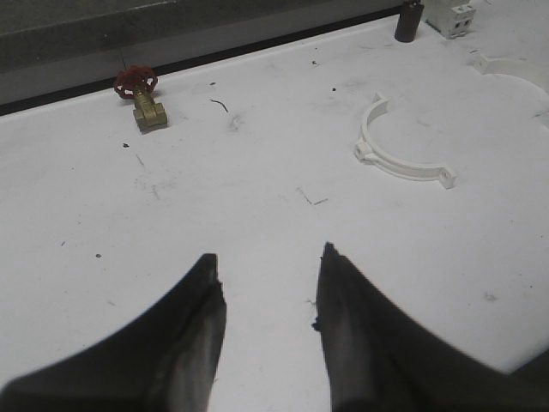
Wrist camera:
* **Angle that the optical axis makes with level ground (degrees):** 53
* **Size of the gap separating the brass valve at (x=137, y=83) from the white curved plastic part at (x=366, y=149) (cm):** 22
